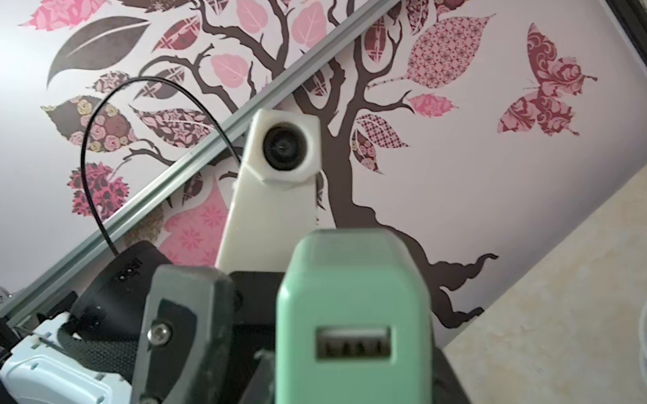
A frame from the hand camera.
is the camera less than 130 millimeters away from the plug @ 354,347
Yes or no? yes
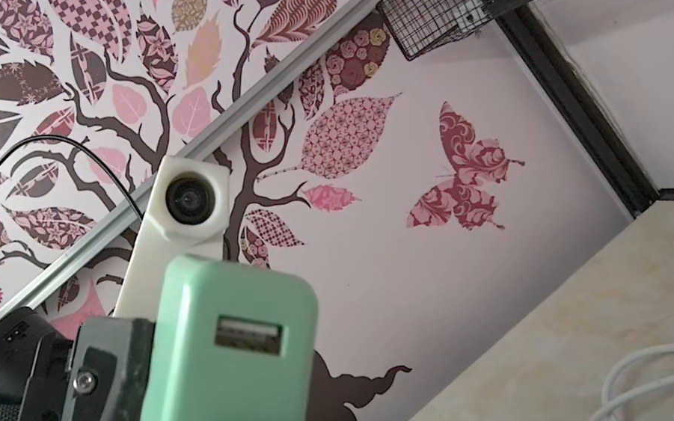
is the camera less than 60 millimeters away from the adapter @ 230,366
Yes or no? no
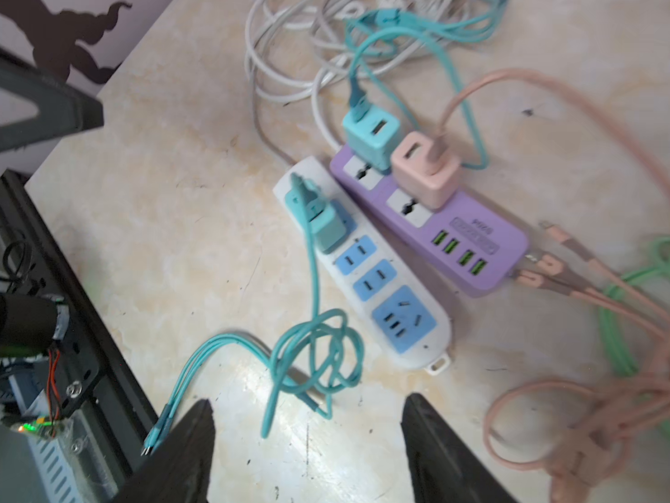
is the camera less than 200 millimeters away from the spot at 53,296
Yes or no? no
